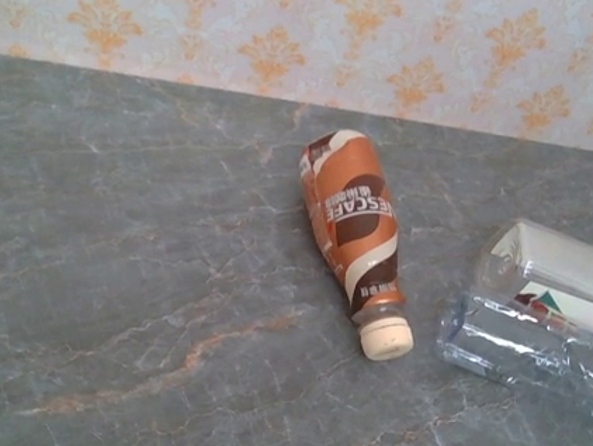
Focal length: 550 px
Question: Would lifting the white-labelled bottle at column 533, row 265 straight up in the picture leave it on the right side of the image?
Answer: yes

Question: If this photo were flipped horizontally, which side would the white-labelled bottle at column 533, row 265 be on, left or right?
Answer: left

